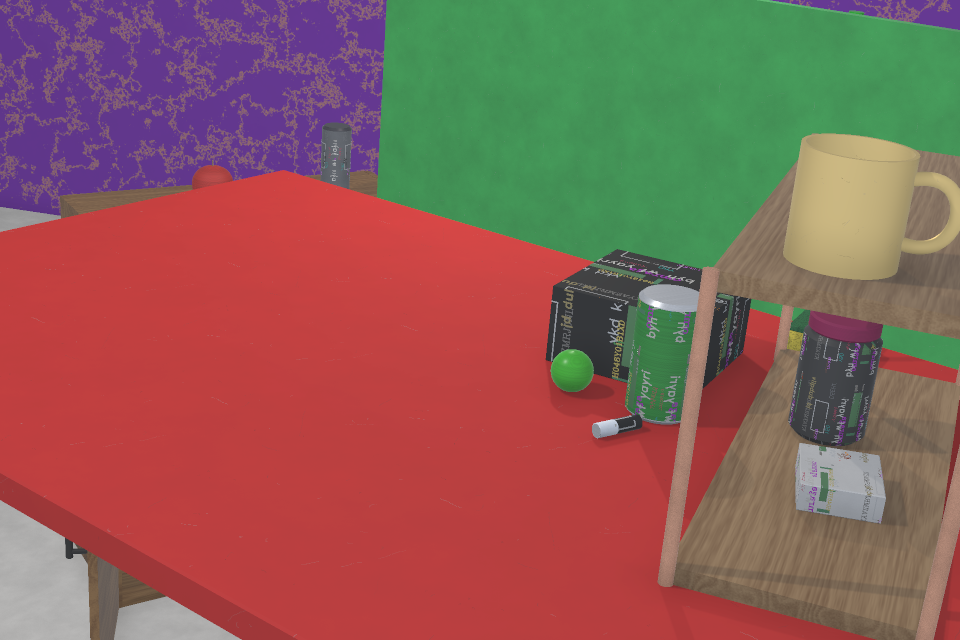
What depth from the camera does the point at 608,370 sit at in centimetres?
137.0

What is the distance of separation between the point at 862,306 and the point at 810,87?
3.015ft

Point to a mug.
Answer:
(859, 206)

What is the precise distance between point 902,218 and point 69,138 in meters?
3.82

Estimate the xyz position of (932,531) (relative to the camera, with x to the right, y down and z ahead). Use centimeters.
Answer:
(36.9, 17.3, 108.6)

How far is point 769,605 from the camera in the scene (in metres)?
0.98

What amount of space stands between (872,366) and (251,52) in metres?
3.20

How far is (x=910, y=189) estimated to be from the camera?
0.92 metres

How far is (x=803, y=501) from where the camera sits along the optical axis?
1.10 metres

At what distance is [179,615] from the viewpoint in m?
2.35

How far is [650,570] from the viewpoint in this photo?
102.5 centimetres

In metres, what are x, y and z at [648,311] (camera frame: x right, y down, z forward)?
(0.157, -0.008, 1.244)

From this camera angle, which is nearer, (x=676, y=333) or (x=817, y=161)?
(x=817, y=161)

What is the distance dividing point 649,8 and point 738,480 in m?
0.91

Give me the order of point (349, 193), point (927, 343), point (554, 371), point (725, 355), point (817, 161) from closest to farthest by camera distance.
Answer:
point (817, 161), point (554, 371), point (725, 355), point (927, 343), point (349, 193)

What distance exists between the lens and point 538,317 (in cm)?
152.3

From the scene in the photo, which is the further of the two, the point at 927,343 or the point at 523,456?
the point at 927,343

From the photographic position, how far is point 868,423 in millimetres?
1278

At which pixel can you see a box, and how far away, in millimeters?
(839, 483), 1099 millimeters
